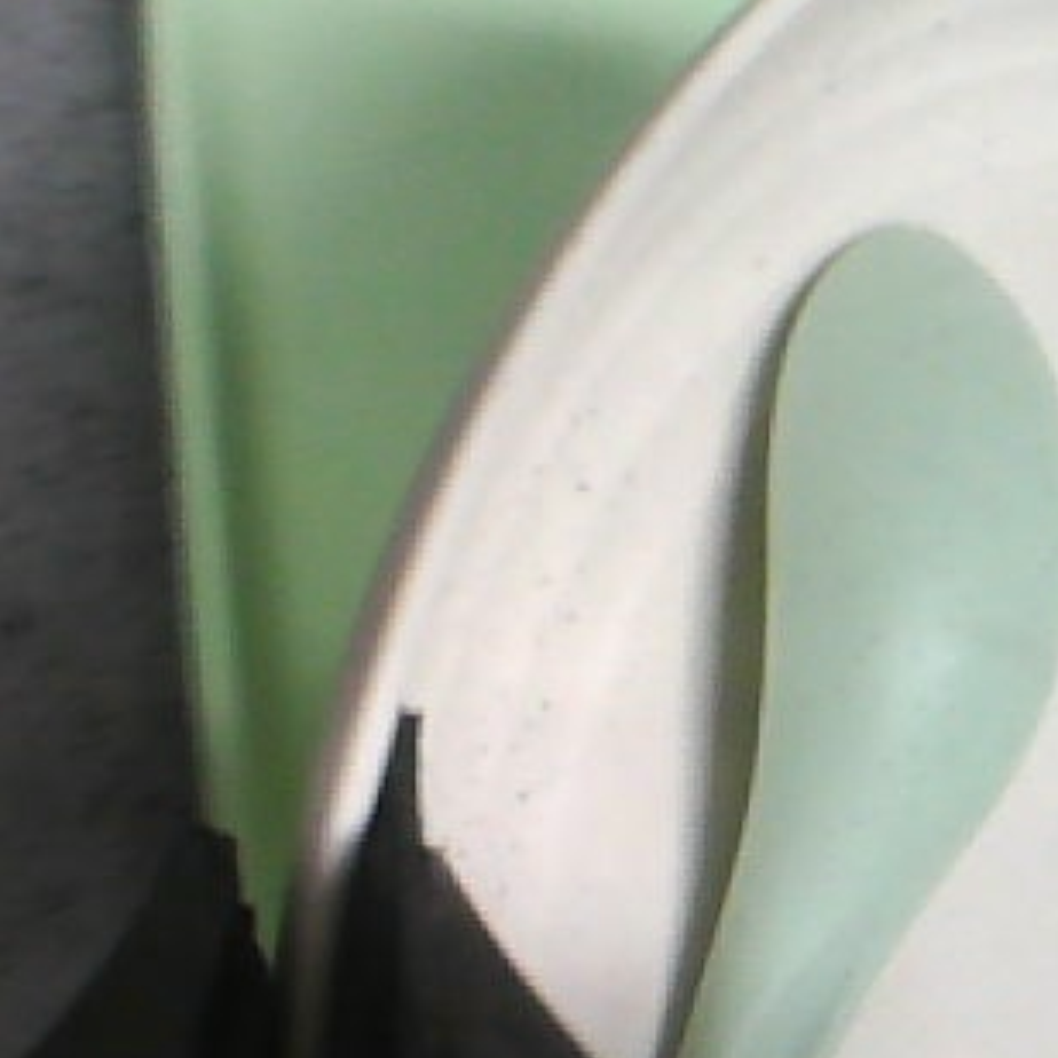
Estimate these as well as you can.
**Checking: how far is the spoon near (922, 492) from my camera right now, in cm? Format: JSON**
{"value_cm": 18.3}

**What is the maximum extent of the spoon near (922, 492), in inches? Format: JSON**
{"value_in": 3.3}

